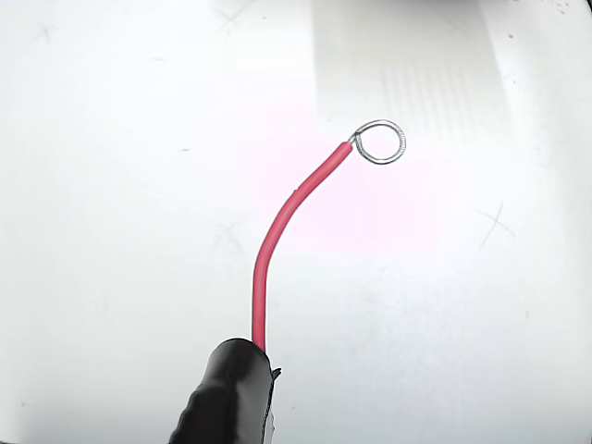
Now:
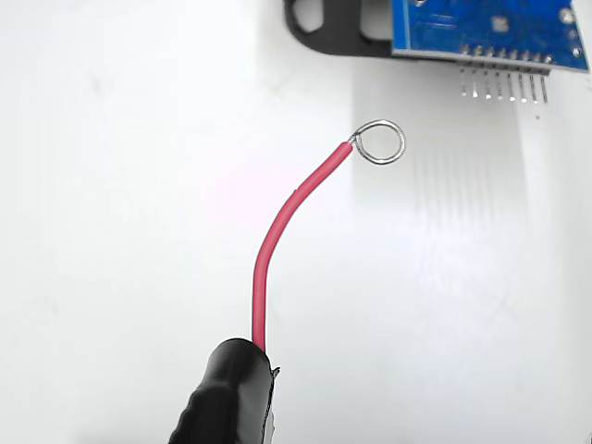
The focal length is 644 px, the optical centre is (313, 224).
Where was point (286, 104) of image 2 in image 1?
[242, 33]
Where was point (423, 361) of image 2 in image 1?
[413, 284]
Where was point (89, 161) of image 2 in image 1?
[34, 103]
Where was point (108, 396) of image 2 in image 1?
[49, 347]
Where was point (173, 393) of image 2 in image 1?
[123, 338]
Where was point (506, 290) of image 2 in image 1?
[499, 205]
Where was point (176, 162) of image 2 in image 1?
[125, 95]
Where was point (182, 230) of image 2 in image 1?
[132, 161]
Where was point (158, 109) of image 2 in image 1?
[108, 48]
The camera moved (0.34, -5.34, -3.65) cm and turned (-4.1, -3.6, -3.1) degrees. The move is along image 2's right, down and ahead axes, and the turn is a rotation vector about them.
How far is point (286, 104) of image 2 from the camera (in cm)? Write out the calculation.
Match in image 1: (242, 33)
Lens distortion: too large to triangulate
Depth by eye ≈ 33.0 cm
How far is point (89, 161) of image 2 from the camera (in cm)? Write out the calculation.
Match in image 1: (34, 103)
Lens distortion: too large to triangulate
Depth by eye ≈ 32.1 cm
